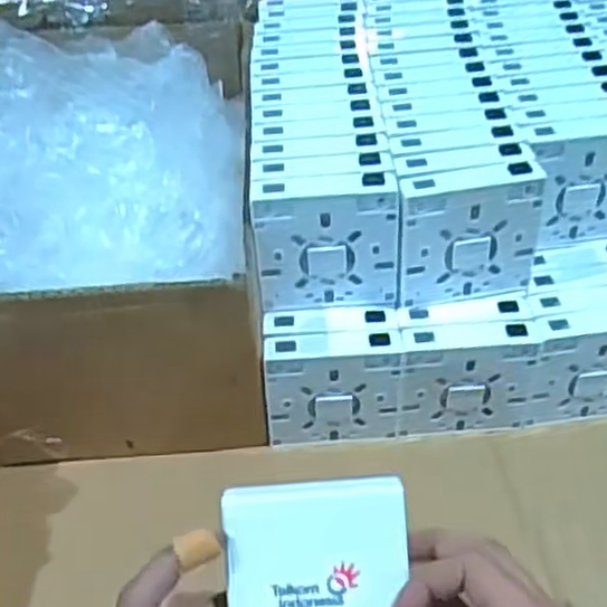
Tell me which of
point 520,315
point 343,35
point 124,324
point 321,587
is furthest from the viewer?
point 343,35

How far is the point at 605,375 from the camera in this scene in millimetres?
516

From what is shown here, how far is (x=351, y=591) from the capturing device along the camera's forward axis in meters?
0.36

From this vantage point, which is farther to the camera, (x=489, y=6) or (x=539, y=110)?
(x=489, y=6)

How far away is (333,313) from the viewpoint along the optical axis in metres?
0.51

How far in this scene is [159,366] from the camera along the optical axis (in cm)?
47.9

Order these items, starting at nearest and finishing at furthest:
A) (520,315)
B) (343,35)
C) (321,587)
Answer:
(321,587) → (520,315) → (343,35)

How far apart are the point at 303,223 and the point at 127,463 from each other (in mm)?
202

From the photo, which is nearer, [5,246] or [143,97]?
[5,246]

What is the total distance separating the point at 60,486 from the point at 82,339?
117 mm

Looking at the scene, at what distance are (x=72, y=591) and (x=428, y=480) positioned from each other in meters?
0.23

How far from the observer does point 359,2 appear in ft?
2.09

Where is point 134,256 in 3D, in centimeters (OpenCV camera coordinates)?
(-10.9, -3.0, 51.0)

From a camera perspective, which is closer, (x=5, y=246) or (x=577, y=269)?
(x=5, y=246)

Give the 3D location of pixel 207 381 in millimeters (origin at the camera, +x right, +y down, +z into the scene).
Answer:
(-60, 49, 489)

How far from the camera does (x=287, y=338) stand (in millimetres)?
493

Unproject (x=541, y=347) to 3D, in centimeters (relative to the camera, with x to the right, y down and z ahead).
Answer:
(14.9, 2.7, 48.7)

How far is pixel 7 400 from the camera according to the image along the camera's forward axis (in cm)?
50.2

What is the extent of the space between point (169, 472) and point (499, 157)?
294 mm

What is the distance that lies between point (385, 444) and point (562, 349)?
0.13 metres

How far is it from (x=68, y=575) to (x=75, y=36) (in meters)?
0.41

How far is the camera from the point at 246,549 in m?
0.37

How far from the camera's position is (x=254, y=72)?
565 mm
